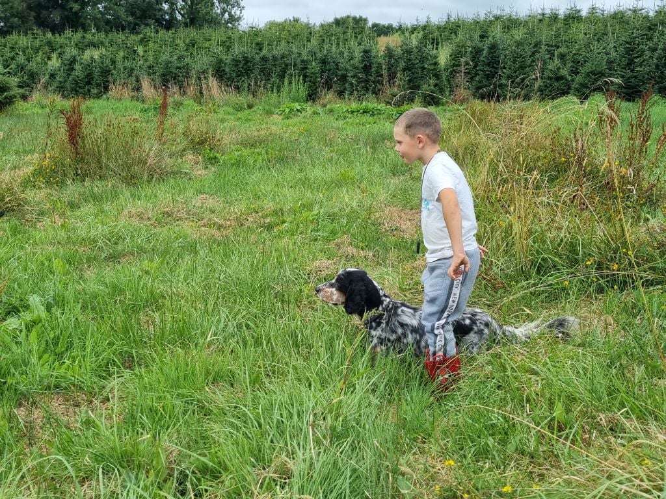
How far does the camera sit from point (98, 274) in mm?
4555

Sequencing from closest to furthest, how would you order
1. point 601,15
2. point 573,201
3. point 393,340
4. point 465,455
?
1. point 465,455
2. point 393,340
3. point 573,201
4. point 601,15

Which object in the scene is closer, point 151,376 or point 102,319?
point 151,376

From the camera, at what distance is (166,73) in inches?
851

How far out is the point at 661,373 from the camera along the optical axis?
2.51 m

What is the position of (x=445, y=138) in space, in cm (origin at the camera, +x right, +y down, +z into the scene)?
(174, -172, 821)

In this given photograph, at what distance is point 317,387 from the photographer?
9.02 ft

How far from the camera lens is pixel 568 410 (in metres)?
2.40

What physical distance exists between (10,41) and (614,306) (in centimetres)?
3848

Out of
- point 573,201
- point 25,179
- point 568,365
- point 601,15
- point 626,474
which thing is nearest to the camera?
point 626,474

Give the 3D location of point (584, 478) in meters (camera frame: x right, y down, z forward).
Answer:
(0.87, 0.80, 1.85)

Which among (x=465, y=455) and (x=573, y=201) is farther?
(x=573, y=201)

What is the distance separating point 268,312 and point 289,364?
0.69 metres

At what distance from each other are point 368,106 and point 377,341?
13301 millimetres

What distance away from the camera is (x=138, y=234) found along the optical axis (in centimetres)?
566

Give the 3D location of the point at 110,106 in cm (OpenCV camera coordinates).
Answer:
(-738, -474, 1772)

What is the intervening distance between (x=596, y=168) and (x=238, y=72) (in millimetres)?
18100

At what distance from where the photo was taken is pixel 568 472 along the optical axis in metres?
1.94

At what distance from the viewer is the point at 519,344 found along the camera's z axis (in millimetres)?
3246

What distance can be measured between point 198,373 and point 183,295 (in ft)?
3.90

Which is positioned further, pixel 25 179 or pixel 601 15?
pixel 601 15

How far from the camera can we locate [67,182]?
765cm

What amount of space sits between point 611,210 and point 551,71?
14.9 metres
